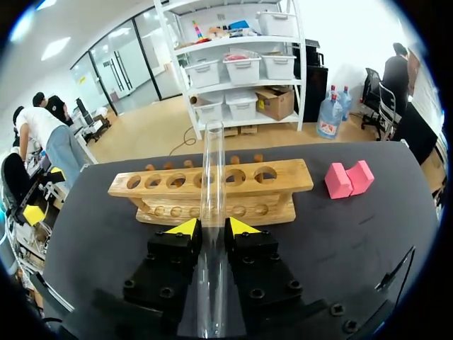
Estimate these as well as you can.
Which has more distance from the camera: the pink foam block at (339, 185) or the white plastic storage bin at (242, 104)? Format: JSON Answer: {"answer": "white plastic storage bin"}
